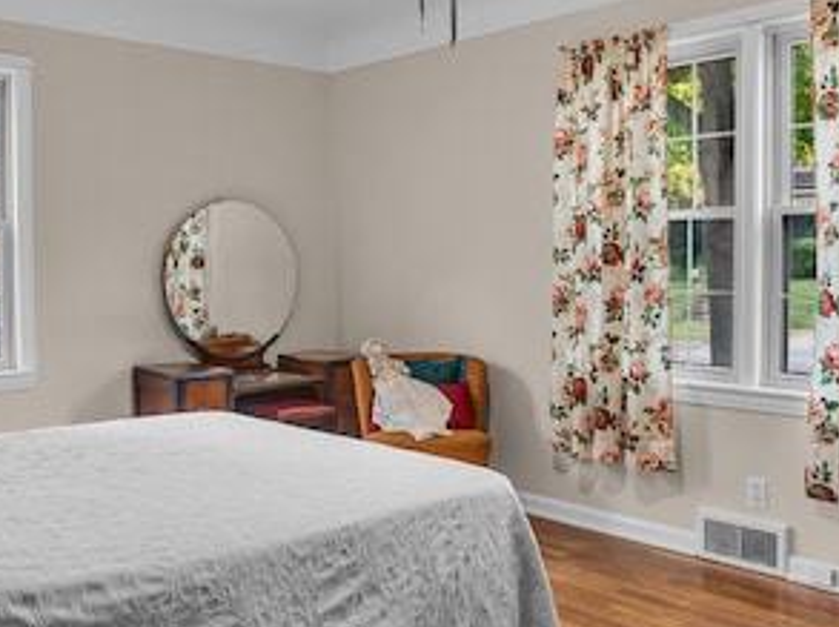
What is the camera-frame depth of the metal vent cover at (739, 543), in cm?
377.8
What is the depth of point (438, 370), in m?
4.672
